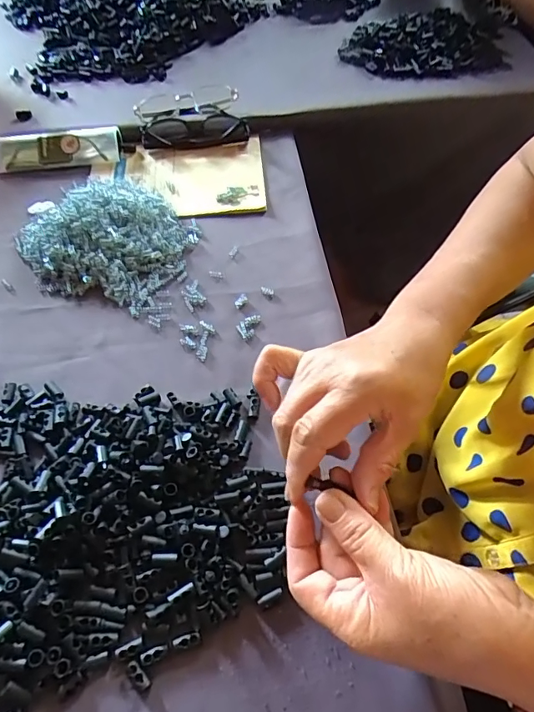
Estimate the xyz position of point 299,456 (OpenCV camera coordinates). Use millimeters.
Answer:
(19, 58, 269)

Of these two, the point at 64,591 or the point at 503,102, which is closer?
the point at 64,591

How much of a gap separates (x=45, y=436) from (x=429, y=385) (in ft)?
0.974

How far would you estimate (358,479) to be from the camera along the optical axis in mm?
278

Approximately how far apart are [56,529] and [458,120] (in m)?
0.680

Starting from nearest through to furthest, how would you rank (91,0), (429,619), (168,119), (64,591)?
(429,619) → (64,591) → (168,119) → (91,0)

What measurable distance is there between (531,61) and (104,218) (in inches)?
25.08

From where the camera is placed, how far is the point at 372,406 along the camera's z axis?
0.263 metres

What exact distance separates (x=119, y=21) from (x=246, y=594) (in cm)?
81.8

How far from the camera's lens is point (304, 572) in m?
0.270

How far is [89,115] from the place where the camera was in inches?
25.12

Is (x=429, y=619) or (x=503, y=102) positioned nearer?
(x=429, y=619)

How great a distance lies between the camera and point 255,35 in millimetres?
748

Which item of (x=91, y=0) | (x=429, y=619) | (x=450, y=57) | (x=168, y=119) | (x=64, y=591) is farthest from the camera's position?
(x=91, y=0)

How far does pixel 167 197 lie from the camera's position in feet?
1.776

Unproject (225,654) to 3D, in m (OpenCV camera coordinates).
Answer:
(-0.027, 0.193, 0.300)

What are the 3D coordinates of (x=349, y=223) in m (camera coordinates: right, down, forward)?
(0.144, -0.233, 0.816)

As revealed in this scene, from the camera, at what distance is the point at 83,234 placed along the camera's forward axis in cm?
47.7

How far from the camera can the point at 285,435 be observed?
0.919 feet

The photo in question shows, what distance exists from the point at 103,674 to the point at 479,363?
404mm

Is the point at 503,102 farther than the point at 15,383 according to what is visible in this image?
Yes

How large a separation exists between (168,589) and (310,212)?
399 millimetres

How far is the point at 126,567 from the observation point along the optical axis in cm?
31.4
